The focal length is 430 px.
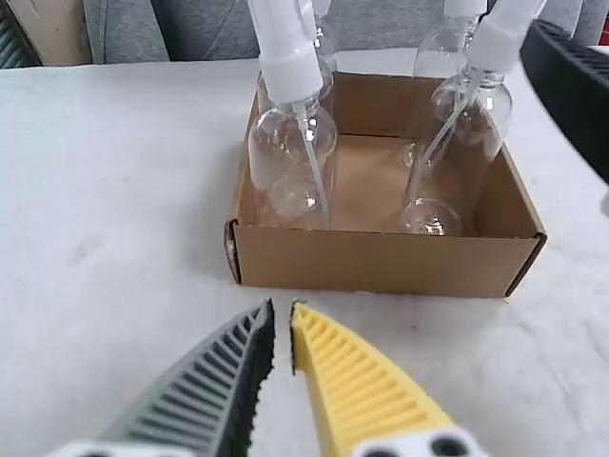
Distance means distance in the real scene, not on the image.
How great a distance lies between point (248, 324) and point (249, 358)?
0.015m

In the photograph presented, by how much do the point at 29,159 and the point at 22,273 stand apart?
132 millimetres

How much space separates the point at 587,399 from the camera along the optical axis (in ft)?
0.747

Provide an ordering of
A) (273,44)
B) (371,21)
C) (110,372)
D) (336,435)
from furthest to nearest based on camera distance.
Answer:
1. (371,21)
2. (110,372)
3. (273,44)
4. (336,435)

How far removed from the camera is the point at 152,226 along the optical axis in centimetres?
31.7

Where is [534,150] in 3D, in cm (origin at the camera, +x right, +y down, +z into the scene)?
(19.9, -7.0, 37.6)

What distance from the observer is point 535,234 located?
24.2 centimetres

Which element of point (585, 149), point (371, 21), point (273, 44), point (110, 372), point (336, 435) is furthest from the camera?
point (371, 21)

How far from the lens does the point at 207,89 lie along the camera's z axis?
44.7cm

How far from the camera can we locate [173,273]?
0.287 m

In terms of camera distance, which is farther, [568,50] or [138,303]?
[138,303]

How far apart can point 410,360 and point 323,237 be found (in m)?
0.086

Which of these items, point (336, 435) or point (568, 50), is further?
point (568, 50)

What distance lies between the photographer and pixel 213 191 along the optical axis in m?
0.341

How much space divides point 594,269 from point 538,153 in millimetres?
128

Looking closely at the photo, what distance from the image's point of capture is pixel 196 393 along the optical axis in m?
0.091

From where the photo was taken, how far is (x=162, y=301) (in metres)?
0.272

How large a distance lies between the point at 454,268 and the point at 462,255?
0.037 ft

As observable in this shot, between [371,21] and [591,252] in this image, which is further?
[371,21]

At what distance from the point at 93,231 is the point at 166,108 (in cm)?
16.5

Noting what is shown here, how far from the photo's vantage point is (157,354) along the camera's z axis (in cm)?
24.7

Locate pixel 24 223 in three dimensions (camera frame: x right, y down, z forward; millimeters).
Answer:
(-208, -6, 319)

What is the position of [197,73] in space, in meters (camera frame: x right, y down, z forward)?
(-0.119, -0.171, 0.471)
